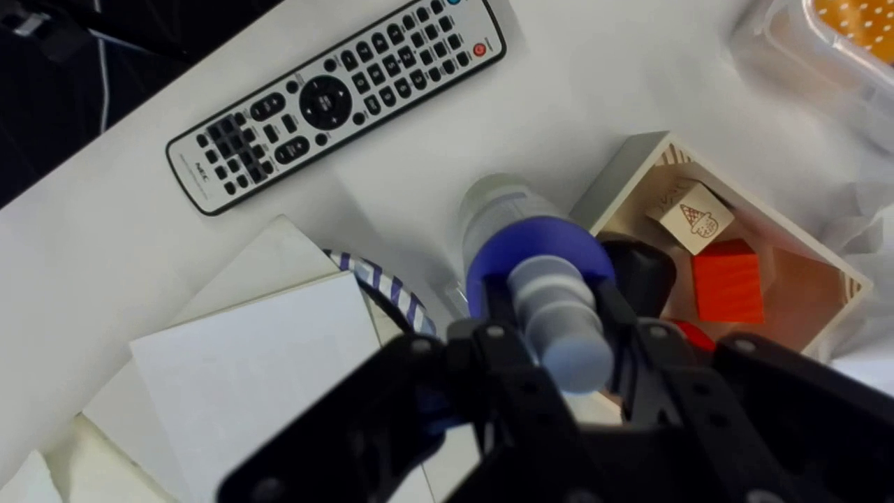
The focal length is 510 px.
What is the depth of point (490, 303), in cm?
14.7
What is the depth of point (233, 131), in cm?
29.5
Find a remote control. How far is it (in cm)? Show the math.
Position in the image: (339, 105)
Edges: (315, 59), (357, 136)
Apparent size = √((357 − 315)² + (136 − 59)²) = 88 px
Real size ≈ 4.8 cm
Depth = focal length × real size / apparent size = 510 × 4.8 / 88 = 27.8 cm
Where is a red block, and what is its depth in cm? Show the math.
Position in the image: (728, 282)
Edges: (723, 241), (731, 322)
Apparent size = √((731 − 723)² + (322 − 241)²) = 81 px
Real size ≈ 4.8 cm
Depth = focal length × real size / apparent size = 510 × 4.8 / 81 = 30.2 cm
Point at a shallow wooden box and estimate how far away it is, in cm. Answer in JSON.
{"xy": [621, 179], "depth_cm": 27.9}
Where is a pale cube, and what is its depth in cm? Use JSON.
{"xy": [693, 216], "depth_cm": 29.5}
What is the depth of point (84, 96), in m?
1.02
